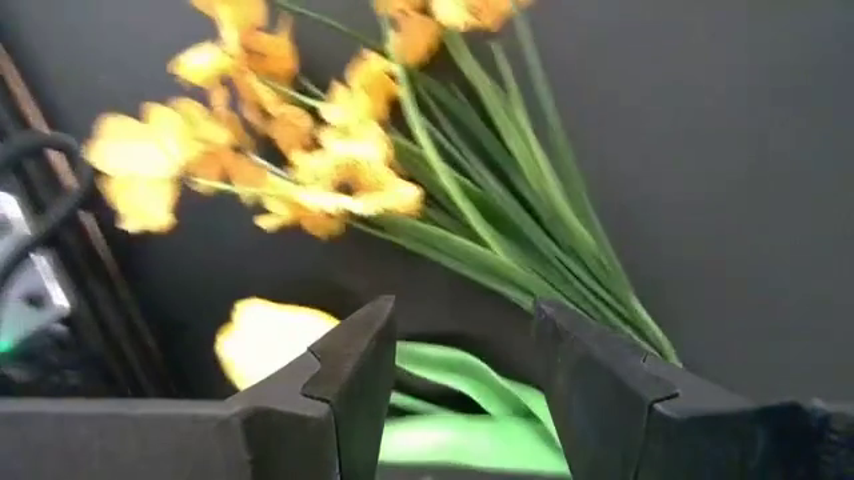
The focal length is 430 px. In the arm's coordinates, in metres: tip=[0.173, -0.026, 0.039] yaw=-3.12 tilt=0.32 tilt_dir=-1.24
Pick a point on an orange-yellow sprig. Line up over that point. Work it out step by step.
Orange-yellow sprig: pixel (322, 175)
Where the gripper would land: (471, 289)
Error right in the picture: about -0.045 m
Error up in the picture: about 0.039 m
Picture right, in the arm's axes = (cos(yaw), sin(yaw)) = (cos(-3.12), sin(-3.12)) = (-1.000, -0.022)
Picture up, in the arm's axes = (-sin(yaw), cos(yaw)) = (0.022, -1.000)
Move = error right * picture right + error up * picture up = -0.045 * (-1.000, -0.022) + 0.039 * (0.022, -1.000) = (0.046, -0.038) m
Target = tip + move = (0.173, -0.026) + (0.046, -0.038) = (0.219, -0.064) m
Distance to move = sqrt(0.046^2 + (-0.038)^2) = 0.060 m
Lined up before the move (within 0.02 m)? 0.060 >= 0.02, so no
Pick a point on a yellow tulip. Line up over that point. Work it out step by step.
Yellow tulip: pixel (274, 339)
Where the gripper would land: (471, 289)
Error right in the picture: about -0.064 m
Error up in the picture: about -0.013 m
Picture right, in the arm's axes = (cos(yaw), sin(yaw)) = (cos(-3.12), sin(-3.12)) = (-1.000, -0.022)
Picture up, in the arm's axes = (-sin(yaw), cos(yaw)) = (0.022, -1.000)
Move = error right * picture right + error up * picture up = -0.064 * (-1.000, -0.022) + (-0.013) * (0.022, -1.000) = (0.064, 0.014) m
Target = tip + move = (0.173, -0.026) + (0.064, 0.014) = (0.237, -0.012) m
Distance to move = sqrt(0.064^2 + 0.014^2) = 0.066 m
Lined up before the move (within 0.02 m)? 0.066 >= 0.02, so no
